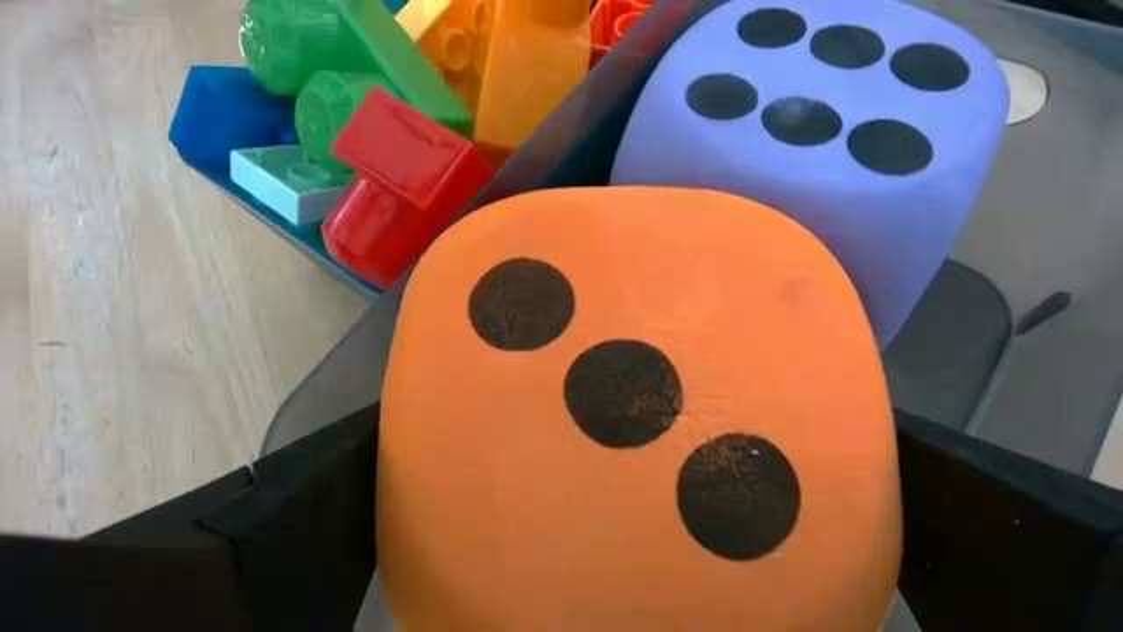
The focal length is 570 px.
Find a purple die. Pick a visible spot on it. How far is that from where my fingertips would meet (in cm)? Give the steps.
Where the fingertips would meet: pixel (618, 416), depth ~ 10.9 cm
Purple die: pixel (820, 107), depth ~ 12.9 cm
Forward = object depth - fingertip depth = 12.9 - 10.9 = 2.0 cm
Right of the fingertips ~ 4.8 cm
Down from the fingertips ~ -6.7 cm
Straight-line distance = sqrt(forward**2 + right**2 + down**2) = sqrt(2.0**2 + 4.8**2 + (-6.7)**2) = 8.5 cm
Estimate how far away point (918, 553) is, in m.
0.08
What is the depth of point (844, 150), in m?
0.12
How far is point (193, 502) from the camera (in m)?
0.06
